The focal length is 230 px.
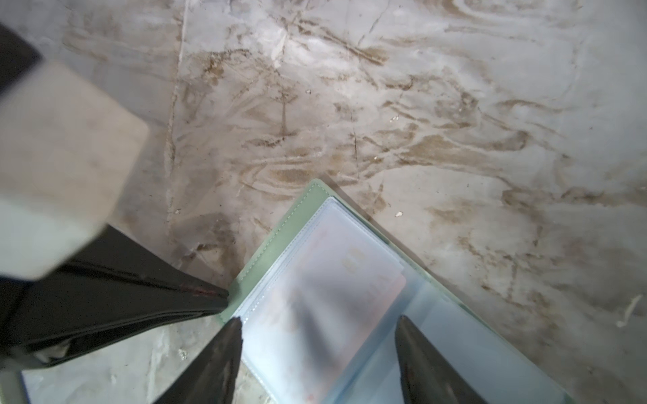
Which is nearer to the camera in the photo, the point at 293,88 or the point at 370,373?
the point at 370,373

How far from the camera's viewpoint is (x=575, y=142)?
0.125 metres

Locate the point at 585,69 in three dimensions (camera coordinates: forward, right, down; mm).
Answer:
(132, 155, -71)

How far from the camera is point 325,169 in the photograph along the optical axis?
0.491 ft

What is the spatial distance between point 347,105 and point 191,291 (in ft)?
0.463

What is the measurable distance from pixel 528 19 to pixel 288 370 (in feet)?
0.804

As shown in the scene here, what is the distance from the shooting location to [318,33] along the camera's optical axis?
6.84 inches

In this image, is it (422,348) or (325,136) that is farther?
(325,136)

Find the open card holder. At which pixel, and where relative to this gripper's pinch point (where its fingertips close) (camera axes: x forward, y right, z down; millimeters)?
(280, 227), offset (50, -23, -34)

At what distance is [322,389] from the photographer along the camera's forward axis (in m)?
0.115

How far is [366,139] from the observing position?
149mm

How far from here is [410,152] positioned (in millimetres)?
141

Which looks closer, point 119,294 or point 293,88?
point 119,294

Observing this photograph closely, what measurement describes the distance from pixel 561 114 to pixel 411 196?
94 mm

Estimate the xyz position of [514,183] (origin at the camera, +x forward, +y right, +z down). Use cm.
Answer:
(12.7, 11.0, -0.8)

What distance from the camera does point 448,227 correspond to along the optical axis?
128 mm

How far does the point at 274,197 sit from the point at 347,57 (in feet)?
0.356

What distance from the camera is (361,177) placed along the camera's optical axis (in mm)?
144
